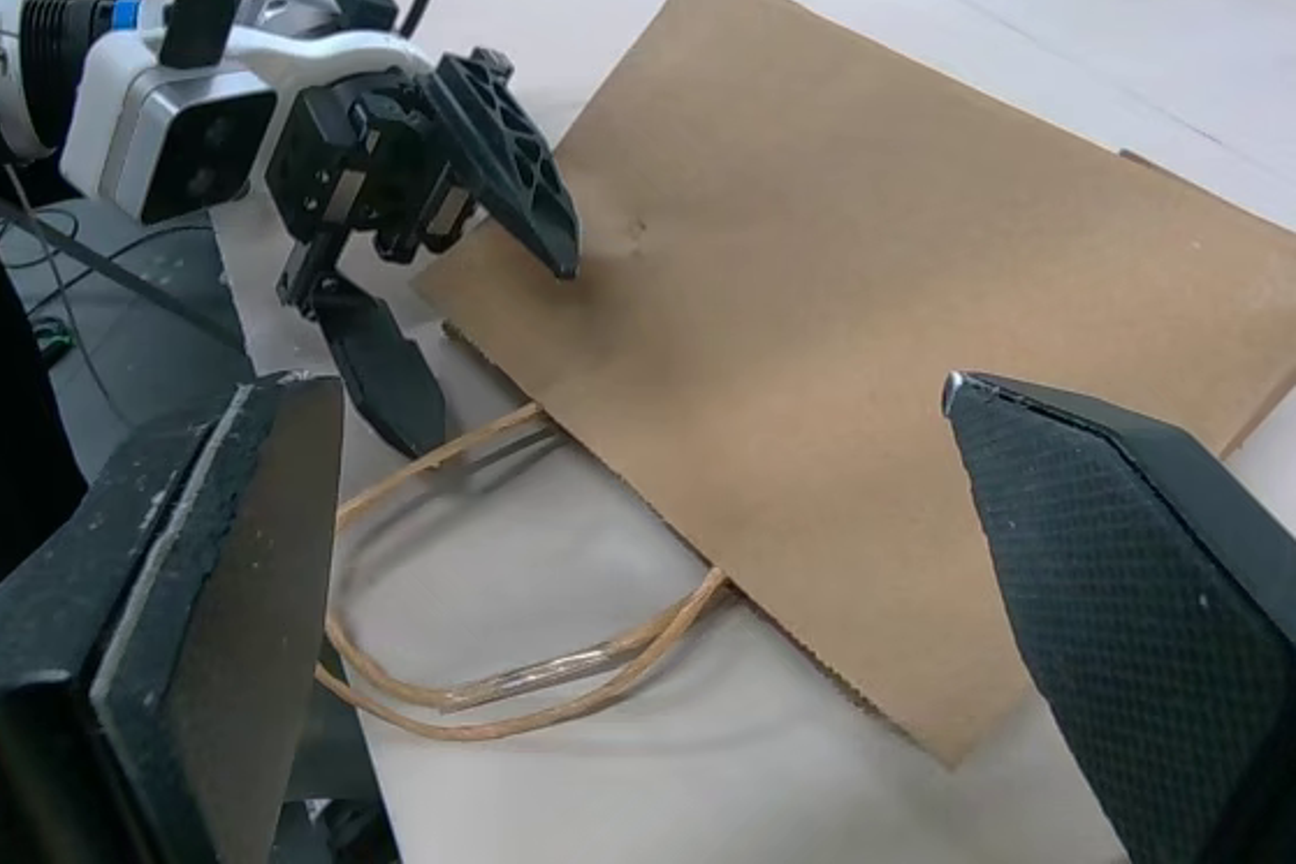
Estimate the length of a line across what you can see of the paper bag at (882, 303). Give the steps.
Actual size ≈ 14.0 cm
Edge pixels: (681, 532), (1042, 122)
Size in the image = √((1042 - 681)² + (532 - 122)²) = 546 px
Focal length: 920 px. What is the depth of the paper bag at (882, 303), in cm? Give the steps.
Depth = focal length × actual size / size in the image = 920 × 14.0 / 546 = 23.6 cm
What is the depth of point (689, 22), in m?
0.29
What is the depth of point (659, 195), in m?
0.28
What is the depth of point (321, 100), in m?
0.26
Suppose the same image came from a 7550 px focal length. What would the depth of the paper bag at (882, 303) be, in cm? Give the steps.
Depth = focal length × actual size / size in the image = 7550 × 14.0 / 546 = 193.6 cm
